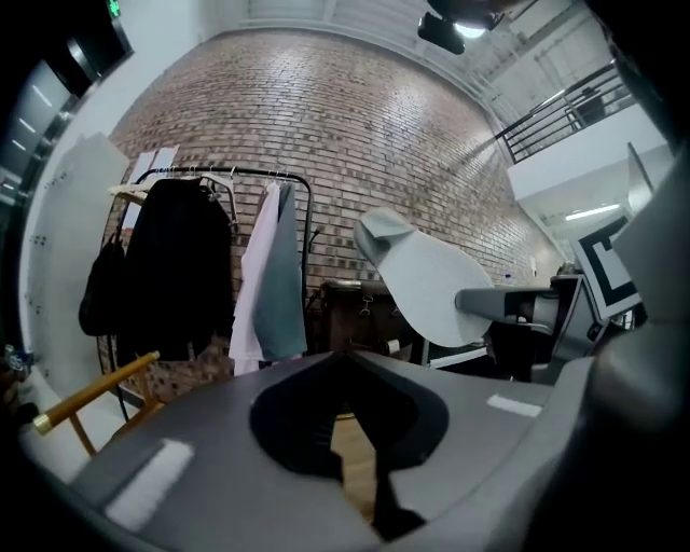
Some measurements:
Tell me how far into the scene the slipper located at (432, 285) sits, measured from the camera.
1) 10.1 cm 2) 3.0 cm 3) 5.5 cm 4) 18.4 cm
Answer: 4
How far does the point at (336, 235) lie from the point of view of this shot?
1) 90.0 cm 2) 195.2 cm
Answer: 1
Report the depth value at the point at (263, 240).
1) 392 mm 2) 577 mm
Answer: 1
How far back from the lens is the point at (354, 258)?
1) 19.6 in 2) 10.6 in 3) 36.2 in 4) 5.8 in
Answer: 3
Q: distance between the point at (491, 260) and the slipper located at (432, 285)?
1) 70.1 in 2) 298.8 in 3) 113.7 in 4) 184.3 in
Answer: 1
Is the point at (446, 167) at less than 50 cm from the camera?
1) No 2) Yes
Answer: 1
